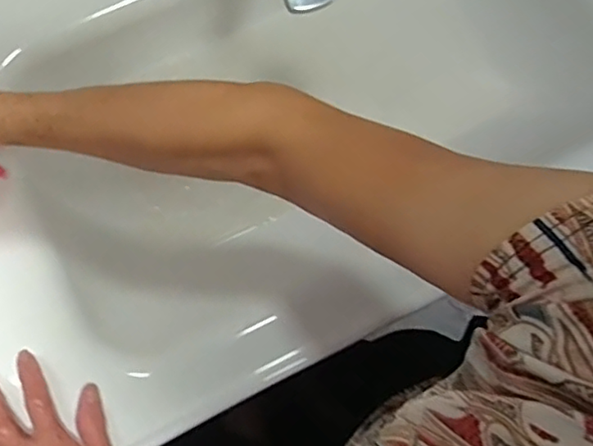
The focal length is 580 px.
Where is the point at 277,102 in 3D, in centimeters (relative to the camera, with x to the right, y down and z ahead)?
(-1.3, -7.5, 36.0)

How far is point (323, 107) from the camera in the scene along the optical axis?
1.192 ft

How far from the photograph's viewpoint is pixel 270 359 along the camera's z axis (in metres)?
0.53

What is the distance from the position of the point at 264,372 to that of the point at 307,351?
40mm

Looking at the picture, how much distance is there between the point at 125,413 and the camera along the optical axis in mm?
499

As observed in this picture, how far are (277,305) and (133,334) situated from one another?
5.15 inches

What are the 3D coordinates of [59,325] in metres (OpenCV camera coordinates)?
(-0.208, 0.089, 0.502)

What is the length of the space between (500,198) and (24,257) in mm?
394

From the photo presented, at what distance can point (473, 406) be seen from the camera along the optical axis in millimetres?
258

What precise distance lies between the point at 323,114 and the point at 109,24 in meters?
0.32

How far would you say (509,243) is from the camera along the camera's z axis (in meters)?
0.26

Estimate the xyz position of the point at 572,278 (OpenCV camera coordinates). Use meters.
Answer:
(0.095, 0.017, 0.235)

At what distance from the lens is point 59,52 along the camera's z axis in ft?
1.79

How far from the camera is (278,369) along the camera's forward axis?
522mm

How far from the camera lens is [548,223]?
0.25m

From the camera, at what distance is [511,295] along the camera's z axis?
252mm
